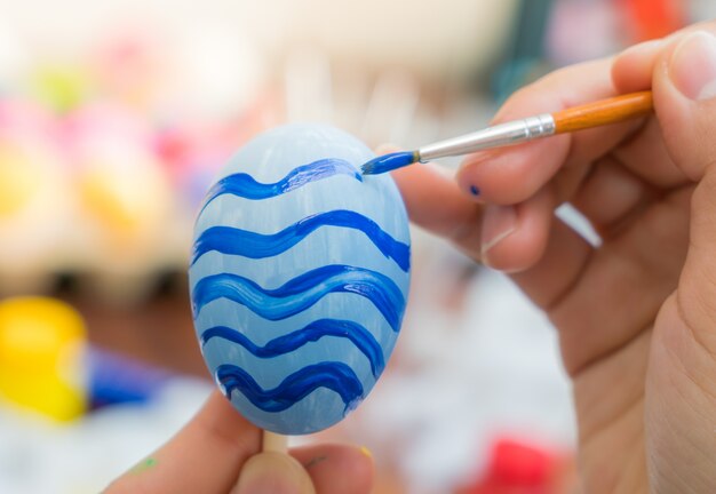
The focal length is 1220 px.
Please determine how far apart the paintbrush seen at (522, 132) and the light blue egg seen at (299, 278) are. Use cm. Answer in a sentence.

It's about 5.4 cm.

At what distance from the camera does the light blue egg seen at (299, 278) appear? Use cm. Tell me briefly.

22.6 cm or so.

Would you mind estimating how wide the light blue egg seen at (299, 278) is? Use cm. Answer in a sentence.

I'd estimate 4.2 cm.

The length of the light blue egg seen at (299, 278) is what? Use cm. Tell me briefly.

5.9 cm or so.

In this picture, how far from the camera is the paintbrush seen at (522, 132)? Use cm. Tell me briefly.

Roughly 24.1 cm from the viewpoint.

